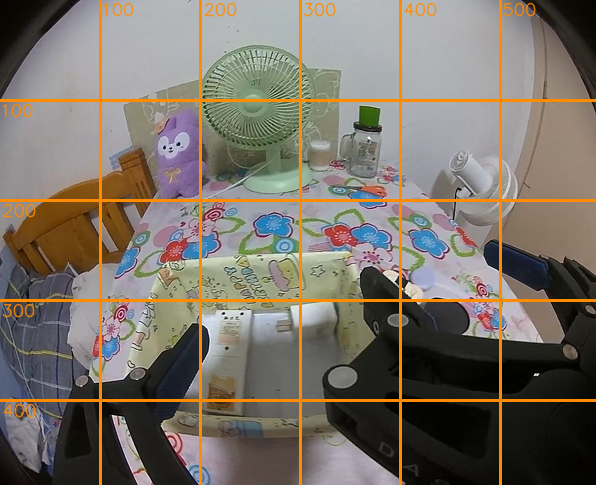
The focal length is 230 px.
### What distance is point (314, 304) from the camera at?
approx. 9.4 inches

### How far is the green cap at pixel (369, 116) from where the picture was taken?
approx. 17.6 inches

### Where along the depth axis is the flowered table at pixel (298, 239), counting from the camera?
approx. 15.0 inches

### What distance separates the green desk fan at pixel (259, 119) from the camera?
approx. 13.6 inches

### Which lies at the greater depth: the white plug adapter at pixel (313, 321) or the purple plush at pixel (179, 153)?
the purple plush

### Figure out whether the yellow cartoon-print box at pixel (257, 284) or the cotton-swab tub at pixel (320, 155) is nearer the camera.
the yellow cartoon-print box

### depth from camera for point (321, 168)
approx. 22.9 inches

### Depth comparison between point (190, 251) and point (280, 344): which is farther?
point (190, 251)

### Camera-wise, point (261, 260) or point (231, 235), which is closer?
point (261, 260)

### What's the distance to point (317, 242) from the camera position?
approx. 14.8 inches

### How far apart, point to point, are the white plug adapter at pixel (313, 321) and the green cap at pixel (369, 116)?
approx. 19.0 inches

